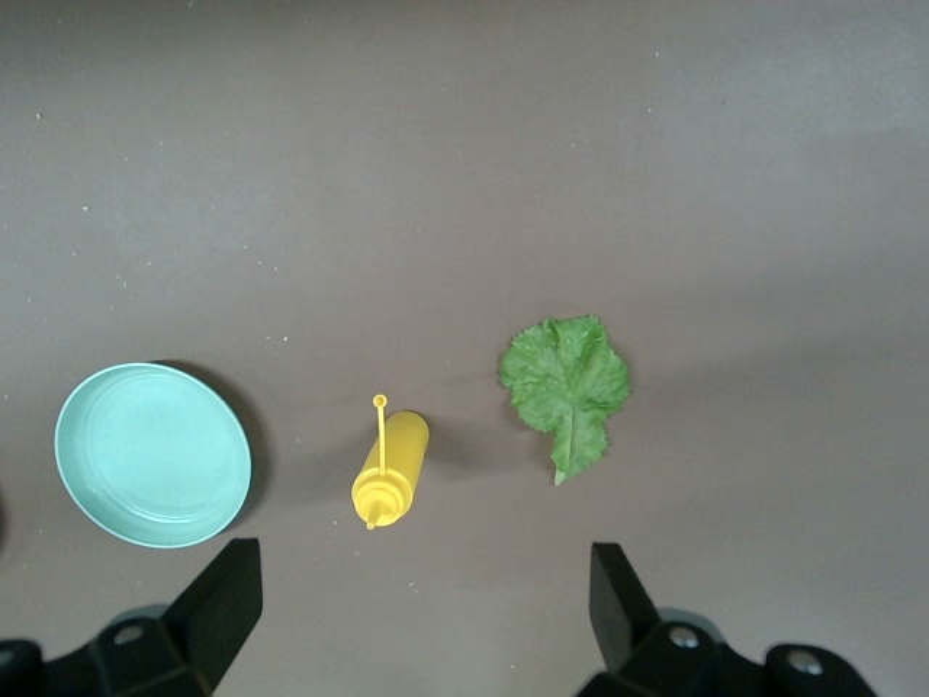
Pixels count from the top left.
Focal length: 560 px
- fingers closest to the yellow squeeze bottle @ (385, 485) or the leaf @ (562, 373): The yellow squeeze bottle.
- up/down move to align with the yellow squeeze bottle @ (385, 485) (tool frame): Down: 2.4 cm.
